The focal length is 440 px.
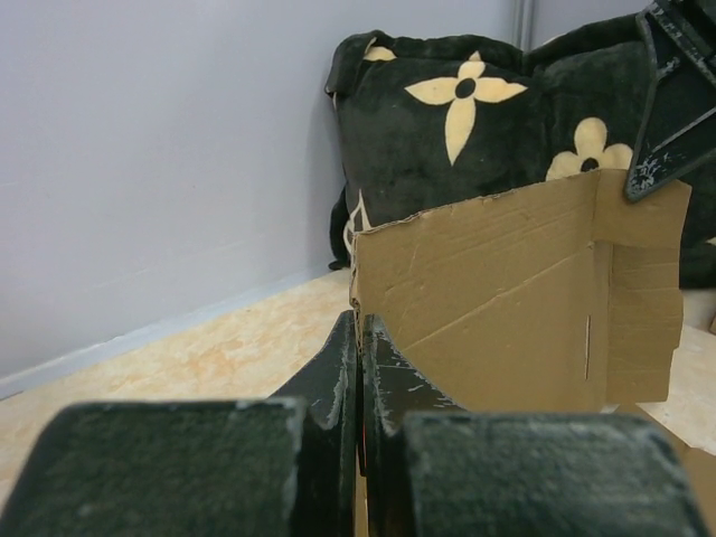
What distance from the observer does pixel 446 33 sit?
74.5 centimetres

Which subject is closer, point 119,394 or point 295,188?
point 119,394

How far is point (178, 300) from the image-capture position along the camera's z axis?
64.1cm

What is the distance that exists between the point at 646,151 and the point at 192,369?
51.8cm

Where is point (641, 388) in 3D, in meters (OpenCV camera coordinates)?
(0.245, 0.105, 0.381)

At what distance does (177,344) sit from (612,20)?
28.36 inches

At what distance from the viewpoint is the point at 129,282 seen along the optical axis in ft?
1.944

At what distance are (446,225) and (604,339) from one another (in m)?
0.260

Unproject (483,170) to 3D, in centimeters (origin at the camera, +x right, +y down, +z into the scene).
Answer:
(15.3, -12.6, 55.6)

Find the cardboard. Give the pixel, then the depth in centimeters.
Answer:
[505, 302], 23.7 centimeters

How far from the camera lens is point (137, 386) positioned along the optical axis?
0.521 metres

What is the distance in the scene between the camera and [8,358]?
0.542 m

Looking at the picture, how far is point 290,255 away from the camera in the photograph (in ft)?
2.377

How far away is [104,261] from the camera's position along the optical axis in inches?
22.20

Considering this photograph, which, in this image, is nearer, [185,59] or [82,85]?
[82,85]

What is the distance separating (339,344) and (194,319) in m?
0.584

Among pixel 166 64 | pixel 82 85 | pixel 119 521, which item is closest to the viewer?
pixel 119 521

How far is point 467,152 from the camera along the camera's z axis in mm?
560
